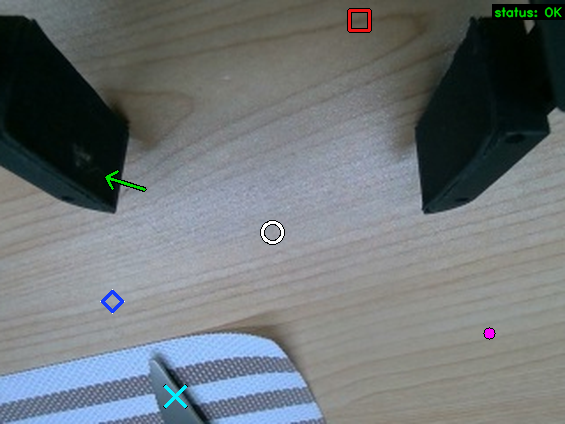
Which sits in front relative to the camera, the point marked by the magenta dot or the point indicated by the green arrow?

point indicated by the green arrow

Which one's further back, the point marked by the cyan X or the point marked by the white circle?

point marked by the cyan X

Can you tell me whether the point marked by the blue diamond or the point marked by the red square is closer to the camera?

point marked by the red square

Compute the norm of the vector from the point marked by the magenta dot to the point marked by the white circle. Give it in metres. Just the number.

0.088

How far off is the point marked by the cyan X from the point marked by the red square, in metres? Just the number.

0.147

